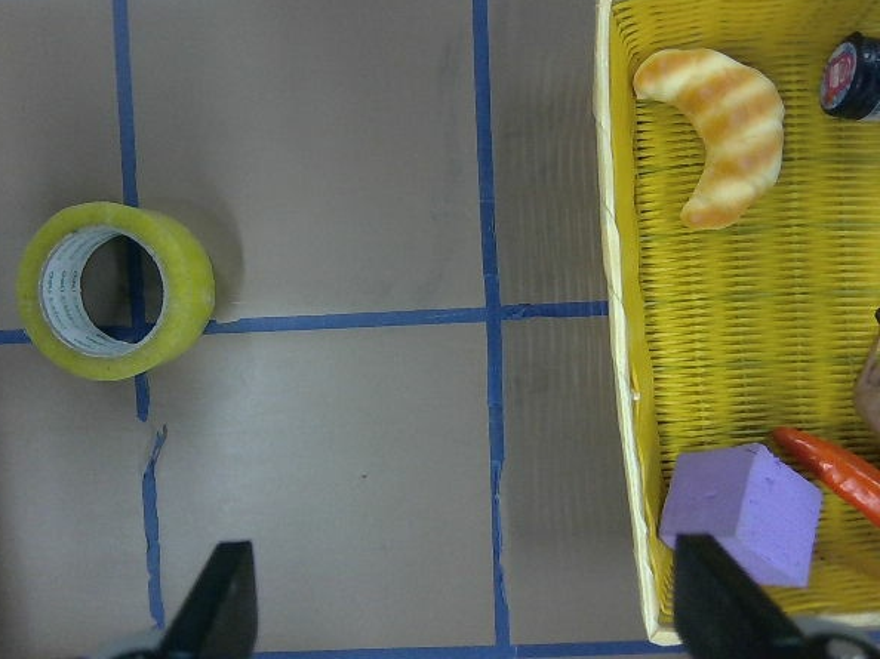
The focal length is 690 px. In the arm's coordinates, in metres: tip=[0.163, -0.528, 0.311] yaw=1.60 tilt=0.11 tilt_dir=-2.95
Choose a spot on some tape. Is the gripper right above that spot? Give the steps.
Tape: at (58, 326)
Going straight down, the gripper lands at: (440, 393)
Offset right in the picture ≈ -0.240 m
Offset up in the picture ≈ 0.052 m
Picture right, in the arm's axes = (cos(yaw), sin(yaw)) = (cos(1.60), sin(1.60)) = (-0.029, 1.000)
Picture up, in the arm's axes = (-sin(yaw), cos(yaw)) = (-1.000, -0.029)
Move = offset right × picture right + offset up × picture up = -0.240 × (-0.029, 1.000) + 0.052 × (-1.000, -0.029) = (-0.045, -0.242) m
Target = tip + move = (0.163, -0.528) + (-0.045, -0.242) = (0.118, -0.770) m
Length of the move = √((-0.045)² + (-0.242)²) = 0.246 m
Lined up (within 0.02 m)? 0.246 ≥ 0.02, so no
